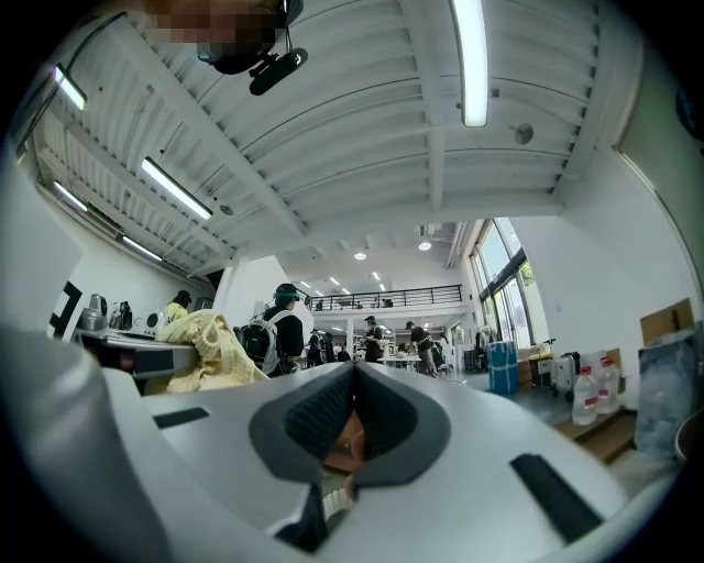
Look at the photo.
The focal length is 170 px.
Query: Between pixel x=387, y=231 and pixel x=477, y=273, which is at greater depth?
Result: pixel x=477, y=273
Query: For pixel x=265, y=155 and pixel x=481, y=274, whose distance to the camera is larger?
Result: pixel x=481, y=274
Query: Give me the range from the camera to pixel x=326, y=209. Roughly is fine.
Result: approx. 2.2 metres
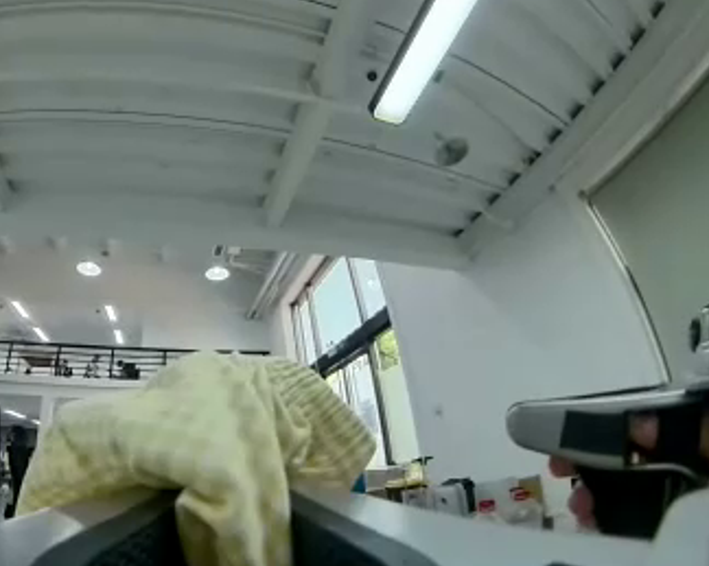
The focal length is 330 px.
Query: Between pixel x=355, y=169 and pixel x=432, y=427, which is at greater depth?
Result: pixel x=432, y=427
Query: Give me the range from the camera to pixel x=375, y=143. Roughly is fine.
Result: approx. 2.2 metres
